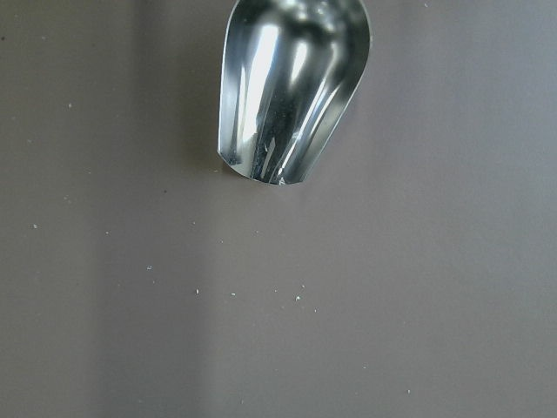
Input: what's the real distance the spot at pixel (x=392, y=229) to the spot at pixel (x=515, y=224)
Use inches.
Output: 3.8
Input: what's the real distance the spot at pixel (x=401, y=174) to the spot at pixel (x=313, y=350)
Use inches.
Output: 6.2
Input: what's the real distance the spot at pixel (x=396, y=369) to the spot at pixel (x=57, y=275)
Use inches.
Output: 11.2
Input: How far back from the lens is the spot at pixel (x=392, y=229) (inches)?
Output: 12.6
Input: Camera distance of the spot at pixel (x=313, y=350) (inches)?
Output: 13.0
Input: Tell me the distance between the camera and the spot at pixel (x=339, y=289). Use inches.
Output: 12.8
